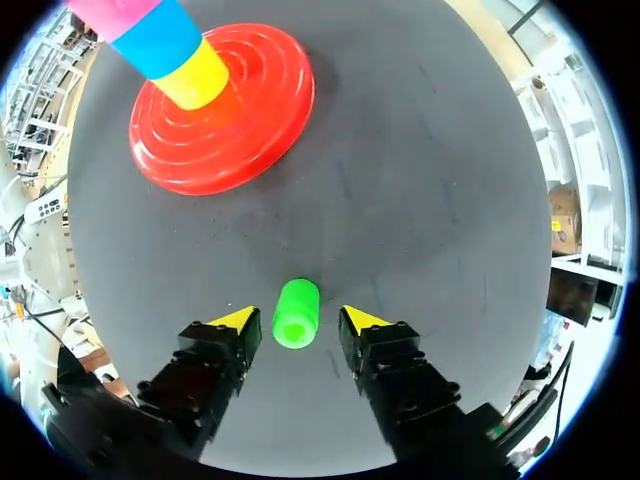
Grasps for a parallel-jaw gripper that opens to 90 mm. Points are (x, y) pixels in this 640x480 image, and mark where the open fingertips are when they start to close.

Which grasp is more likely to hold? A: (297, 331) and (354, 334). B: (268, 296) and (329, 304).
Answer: B

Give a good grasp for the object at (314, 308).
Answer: [[263, 301], [332, 312]]

